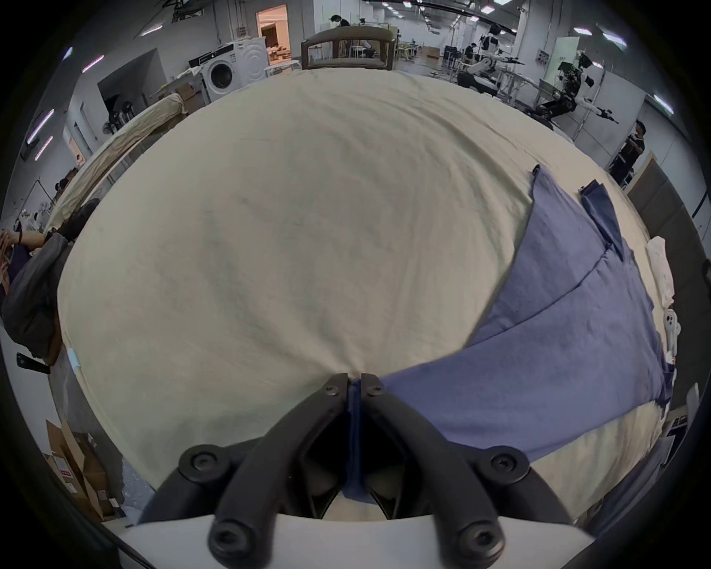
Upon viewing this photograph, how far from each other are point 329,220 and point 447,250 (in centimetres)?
9.1

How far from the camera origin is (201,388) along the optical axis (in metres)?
0.104

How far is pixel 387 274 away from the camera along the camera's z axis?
136mm

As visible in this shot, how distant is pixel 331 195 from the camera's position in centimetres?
16.6

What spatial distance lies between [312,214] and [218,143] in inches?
10.13

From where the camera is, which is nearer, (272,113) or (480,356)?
(480,356)

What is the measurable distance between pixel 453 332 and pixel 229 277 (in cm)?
15.9

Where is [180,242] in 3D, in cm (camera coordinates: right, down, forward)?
(-16.4, -4.0, 14.9)

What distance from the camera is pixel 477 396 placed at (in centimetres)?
11.2

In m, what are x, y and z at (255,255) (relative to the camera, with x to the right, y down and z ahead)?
(-0.073, -0.021, 0.141)

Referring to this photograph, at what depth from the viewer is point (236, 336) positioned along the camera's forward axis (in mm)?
118

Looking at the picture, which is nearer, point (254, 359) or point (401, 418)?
point (401, 418)

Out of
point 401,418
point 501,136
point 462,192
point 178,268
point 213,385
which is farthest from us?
point 501,136

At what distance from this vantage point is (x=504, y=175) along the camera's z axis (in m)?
0.193

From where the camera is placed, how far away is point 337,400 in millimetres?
82

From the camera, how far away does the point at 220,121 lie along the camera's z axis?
0.288 metres

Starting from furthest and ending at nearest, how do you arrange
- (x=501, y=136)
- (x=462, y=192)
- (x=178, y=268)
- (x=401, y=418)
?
(x=501, y=136) > (x=462, y=192) > (x=178, y=268) > (x=401, y=418)

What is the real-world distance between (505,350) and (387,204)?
144 millimetres

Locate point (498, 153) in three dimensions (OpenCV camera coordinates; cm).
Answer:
(20.8, -19.0, 21.9)

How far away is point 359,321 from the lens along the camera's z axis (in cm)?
12.6

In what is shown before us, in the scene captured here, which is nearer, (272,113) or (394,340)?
(394,340)

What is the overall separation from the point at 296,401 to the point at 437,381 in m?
0.086

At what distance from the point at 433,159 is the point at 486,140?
0.493 ft
